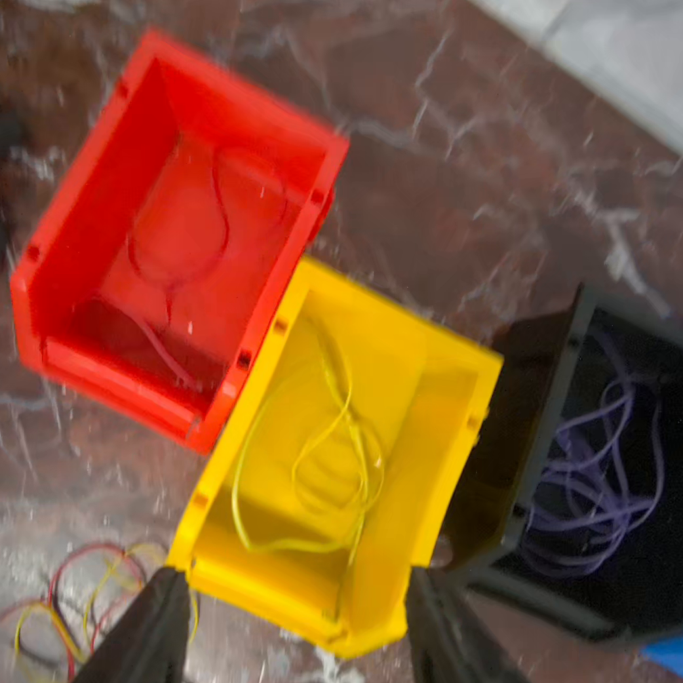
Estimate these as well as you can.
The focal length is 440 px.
between the yellow bin at pixel (369,387) and the red bin at pixel (185,215), the one farther from the fingertips is the red bin.
Sideways direction for the black bin at pixel (644,600) to reach alignment with the gripper, in image terms: left.
Toward the red bin at pixel (185,215), the black bin at pixel (644,600) must move in the image in this vertical direction: up.
